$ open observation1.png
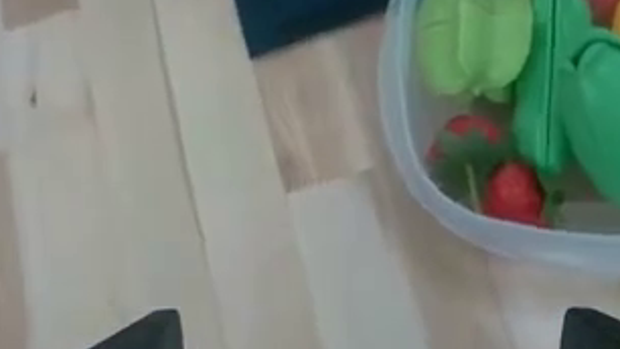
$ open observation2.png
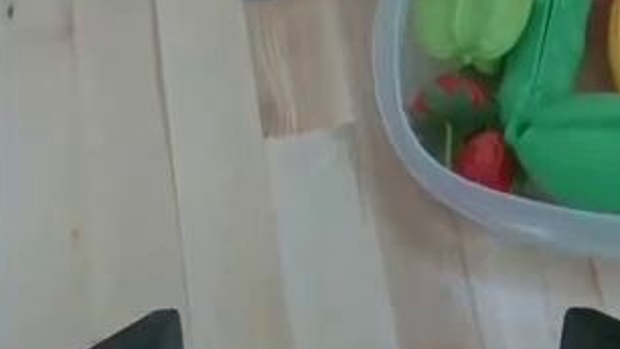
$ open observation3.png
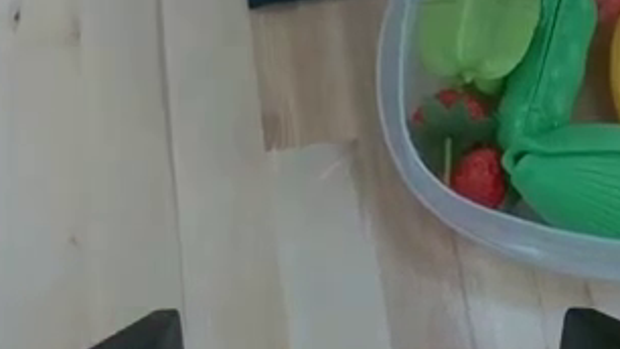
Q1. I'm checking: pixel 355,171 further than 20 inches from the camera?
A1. No

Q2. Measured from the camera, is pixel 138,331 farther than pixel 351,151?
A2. No

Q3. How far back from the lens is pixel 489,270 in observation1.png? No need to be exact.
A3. About 11 inches

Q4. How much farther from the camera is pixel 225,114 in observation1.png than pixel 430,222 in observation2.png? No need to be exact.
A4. 2 inches

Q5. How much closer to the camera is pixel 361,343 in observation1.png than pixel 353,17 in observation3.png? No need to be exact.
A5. 2 inches

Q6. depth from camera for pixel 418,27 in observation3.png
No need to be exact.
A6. About 12 inches

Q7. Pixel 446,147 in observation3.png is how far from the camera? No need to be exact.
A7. About 11 inches

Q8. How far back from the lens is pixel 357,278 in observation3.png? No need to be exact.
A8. About 11 inches

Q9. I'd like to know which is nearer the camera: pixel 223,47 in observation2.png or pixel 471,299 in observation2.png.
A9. Pixel 471,299 in observation2.png

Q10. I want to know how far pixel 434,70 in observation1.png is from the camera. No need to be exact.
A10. About 11 inches

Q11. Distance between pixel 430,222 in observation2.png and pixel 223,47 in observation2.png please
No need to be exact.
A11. About 5 inches

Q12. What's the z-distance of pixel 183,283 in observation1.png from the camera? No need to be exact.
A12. About 12 inches

